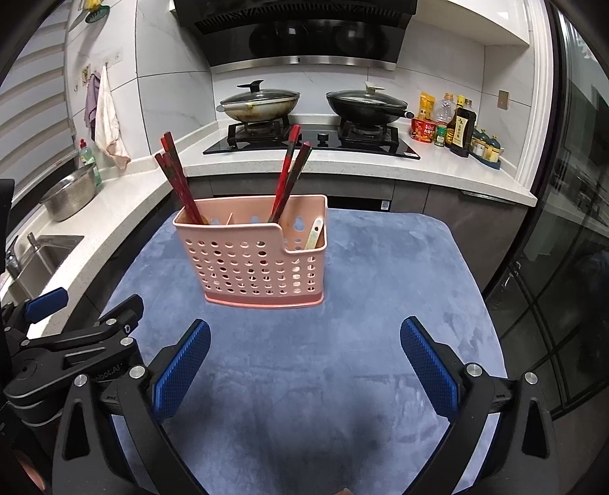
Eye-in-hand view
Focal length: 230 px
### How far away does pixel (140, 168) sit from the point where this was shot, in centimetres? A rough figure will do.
about 66cm

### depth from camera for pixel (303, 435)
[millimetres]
about 208mm

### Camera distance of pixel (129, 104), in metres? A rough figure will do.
about 0.50m

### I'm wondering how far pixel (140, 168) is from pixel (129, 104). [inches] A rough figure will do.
about 10in

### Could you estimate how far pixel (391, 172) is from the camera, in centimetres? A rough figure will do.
about 63cm

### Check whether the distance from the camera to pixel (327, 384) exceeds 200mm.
yes

